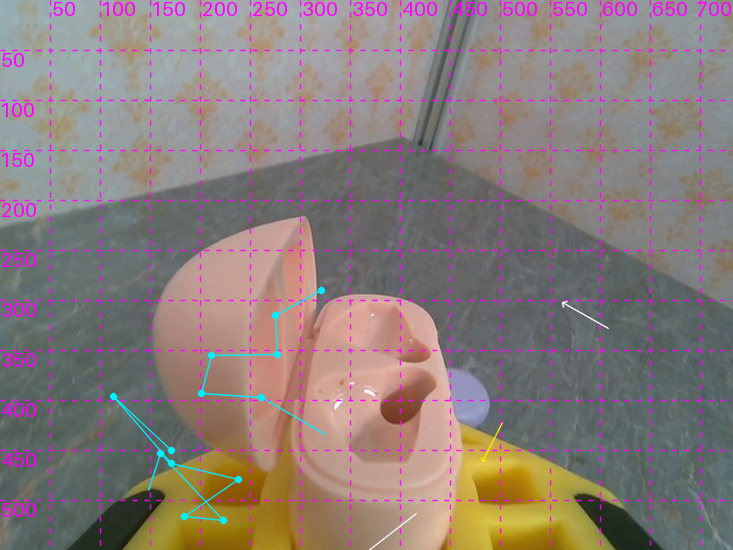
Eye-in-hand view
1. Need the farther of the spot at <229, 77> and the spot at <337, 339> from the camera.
the spot at <229, 77>
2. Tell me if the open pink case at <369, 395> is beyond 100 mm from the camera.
no
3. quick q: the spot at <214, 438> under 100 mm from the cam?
yes
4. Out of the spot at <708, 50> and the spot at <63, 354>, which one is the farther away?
the spot at <708, 50>
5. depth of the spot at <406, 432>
60 mm
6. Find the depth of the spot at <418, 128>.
787 mm
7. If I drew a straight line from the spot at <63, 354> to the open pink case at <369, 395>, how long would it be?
324 mm
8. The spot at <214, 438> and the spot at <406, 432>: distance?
25 mm
